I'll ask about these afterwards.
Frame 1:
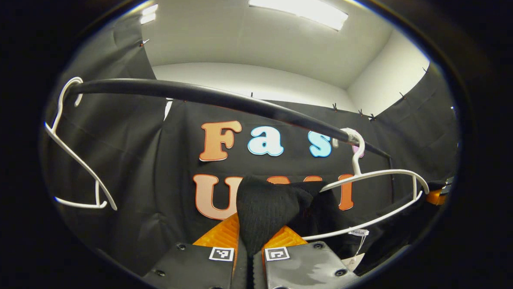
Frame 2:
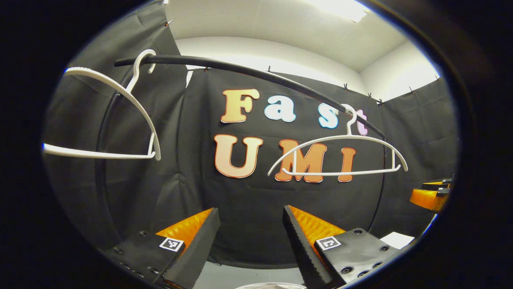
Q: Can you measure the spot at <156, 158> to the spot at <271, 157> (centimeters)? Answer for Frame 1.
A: ~78.3 cm
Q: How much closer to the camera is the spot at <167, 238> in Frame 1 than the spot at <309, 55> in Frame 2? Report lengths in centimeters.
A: 106.9 cm
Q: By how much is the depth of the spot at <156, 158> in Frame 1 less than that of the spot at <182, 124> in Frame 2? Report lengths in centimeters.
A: 15.7 cm
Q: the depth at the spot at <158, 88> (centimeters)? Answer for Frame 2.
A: ~64.2 cm
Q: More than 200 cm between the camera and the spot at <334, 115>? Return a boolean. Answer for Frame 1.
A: false
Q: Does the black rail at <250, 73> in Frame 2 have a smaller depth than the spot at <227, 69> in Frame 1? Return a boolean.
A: true
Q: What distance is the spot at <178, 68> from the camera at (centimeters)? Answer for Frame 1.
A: ~162.1 cm
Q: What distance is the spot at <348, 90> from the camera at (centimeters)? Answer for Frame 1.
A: ~203.1 cm
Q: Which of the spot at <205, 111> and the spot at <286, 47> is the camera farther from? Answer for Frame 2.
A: the spot at <286, 47>
